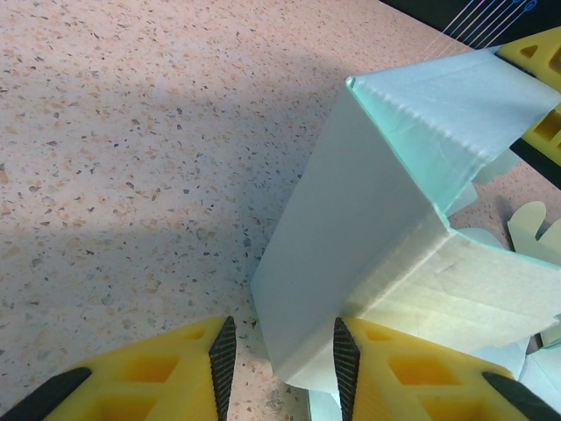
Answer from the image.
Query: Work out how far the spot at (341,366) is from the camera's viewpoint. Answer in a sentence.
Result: I'd say 85 millimetres.
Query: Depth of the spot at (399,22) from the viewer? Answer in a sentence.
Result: It's roughly 452 millimetres from the lens.
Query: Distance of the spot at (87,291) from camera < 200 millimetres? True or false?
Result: true
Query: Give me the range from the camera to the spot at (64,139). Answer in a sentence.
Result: That's 150 millimetres.
